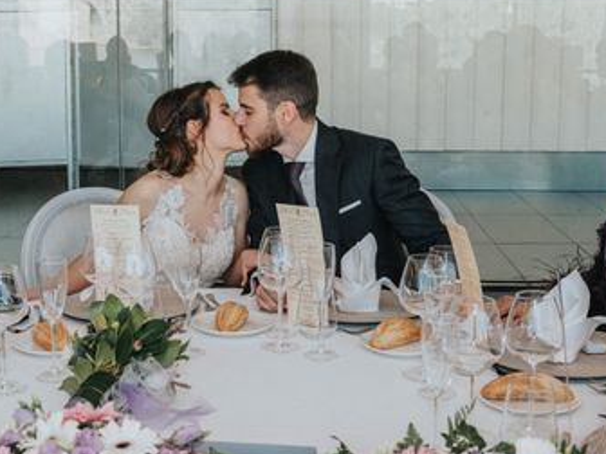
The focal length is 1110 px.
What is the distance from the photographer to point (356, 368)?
211 centimetres

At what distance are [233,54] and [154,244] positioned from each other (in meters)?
2.01

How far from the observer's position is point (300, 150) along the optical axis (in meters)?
3.49

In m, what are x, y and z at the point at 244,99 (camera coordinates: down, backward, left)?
(-0.40, -3.49, 0.19)

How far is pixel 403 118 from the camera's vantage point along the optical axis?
5.07 meters

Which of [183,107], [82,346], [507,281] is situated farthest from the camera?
[507,281]

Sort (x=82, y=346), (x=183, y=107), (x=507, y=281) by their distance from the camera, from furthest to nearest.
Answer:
1. (x=507, y=281)
2. (x=183, y=107)
3. (x=82, y=346)

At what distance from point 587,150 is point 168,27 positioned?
78.7 inches

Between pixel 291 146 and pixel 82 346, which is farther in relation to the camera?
pixel 291 146

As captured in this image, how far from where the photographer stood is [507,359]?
2000 mm

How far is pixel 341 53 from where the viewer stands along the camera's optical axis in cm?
507

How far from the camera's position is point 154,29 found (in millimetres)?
5021

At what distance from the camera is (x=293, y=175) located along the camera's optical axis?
3.49m

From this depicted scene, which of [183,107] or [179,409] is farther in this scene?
[183,107]

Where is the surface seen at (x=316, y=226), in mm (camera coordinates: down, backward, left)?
(-2, -2297, -28)

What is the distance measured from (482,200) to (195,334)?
3.39 metres

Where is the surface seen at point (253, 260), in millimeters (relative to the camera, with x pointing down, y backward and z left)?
(93, -3092, 139)

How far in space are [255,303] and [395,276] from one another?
867mm

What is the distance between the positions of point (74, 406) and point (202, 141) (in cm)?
200

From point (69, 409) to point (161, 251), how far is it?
1.86 metres

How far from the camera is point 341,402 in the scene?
1.90 m

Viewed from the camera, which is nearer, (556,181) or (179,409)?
(179,409)

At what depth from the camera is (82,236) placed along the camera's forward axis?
3176 millimetres
